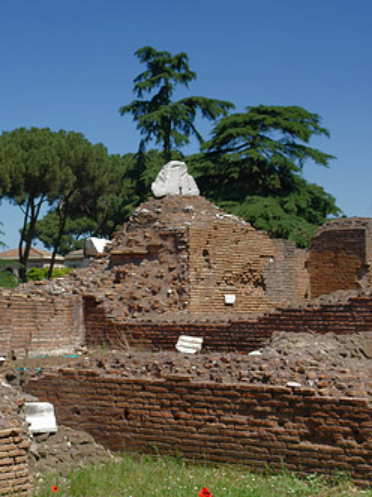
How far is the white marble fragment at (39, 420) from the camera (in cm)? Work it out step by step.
Opposite edges: (25, 418), (56, 418)
True size ~ 26.8 cm
Size in pixels = 56 - 25 = 31 px
Focal length ~ 730 px
Distance = focal length * true size / size in pixels = 730 * 26.8 / 31 = 631.1 cm
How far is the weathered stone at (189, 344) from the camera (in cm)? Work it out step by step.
Opposite edges: (175, 343), (202, 346)
True size ~ 38.8 cm
Size in pixels = sqrt((202 - 175)**2 + (346 - 343)**2) = 27 px
Distance = focal length * true size / size in pixels = 730 * 38.8 / 27 = 1049.0 cm
